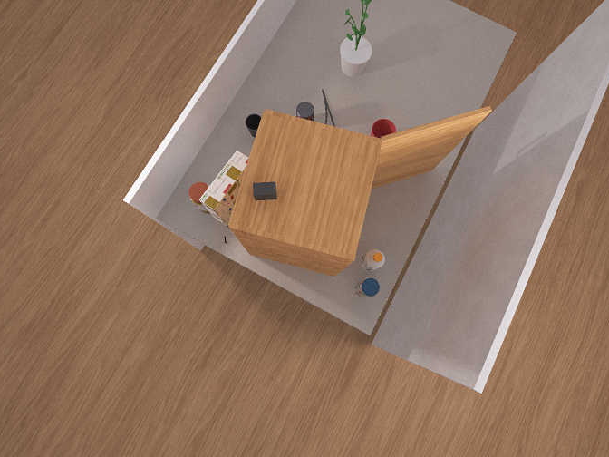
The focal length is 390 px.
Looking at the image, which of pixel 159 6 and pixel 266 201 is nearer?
pixel 266 201

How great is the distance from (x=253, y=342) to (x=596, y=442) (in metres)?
1.861

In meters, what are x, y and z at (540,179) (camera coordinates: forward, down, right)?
(1.128, -0.144, 0.688)

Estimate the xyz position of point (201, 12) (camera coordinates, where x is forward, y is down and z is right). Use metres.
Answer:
(2.459, -1.362, -0.648)

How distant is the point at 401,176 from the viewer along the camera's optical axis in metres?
1.431

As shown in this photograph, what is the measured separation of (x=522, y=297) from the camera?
84.65 inches

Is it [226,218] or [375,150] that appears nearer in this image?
[375,150]

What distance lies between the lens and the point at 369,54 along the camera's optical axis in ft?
4.818

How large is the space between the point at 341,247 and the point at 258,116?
721 mm

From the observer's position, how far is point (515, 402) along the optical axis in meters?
2.037

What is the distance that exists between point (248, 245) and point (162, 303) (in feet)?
3.754

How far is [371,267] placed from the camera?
132.6 cm

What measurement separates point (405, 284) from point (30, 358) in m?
1.973

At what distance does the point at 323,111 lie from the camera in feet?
5.036

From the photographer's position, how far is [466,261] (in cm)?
136.0

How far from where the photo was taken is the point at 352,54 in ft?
4.811
